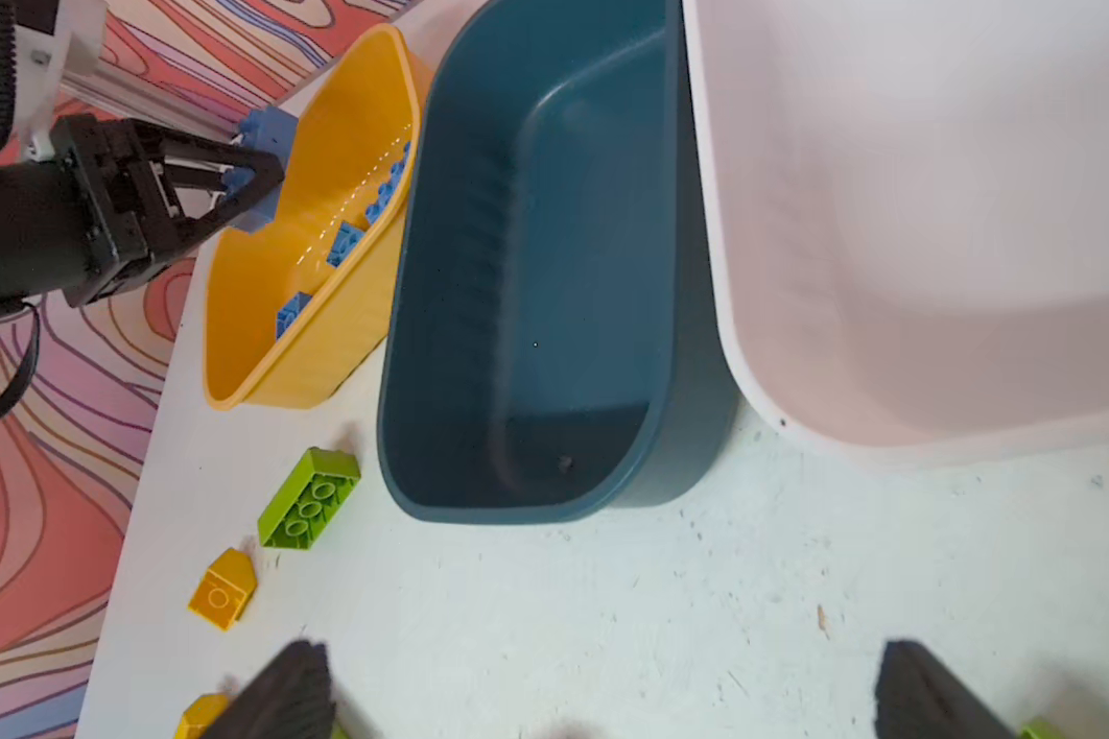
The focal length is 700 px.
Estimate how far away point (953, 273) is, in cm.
23.6
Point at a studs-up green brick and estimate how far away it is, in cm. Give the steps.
Pixel: (323, 479)
Edges: (275, 547), (341, 452)
Apparent size = √((341 − 275)² + (547 − 452)²) = 116 px
Actual size ≈ 7.2 cm
Depth = focal length × actual size / apparent size = 700 × 7.2 / 116 = 43.4 cm
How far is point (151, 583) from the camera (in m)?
0.592
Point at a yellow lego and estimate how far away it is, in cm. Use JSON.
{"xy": [226, 592], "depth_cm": 47.2}
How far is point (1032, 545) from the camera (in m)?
0.202
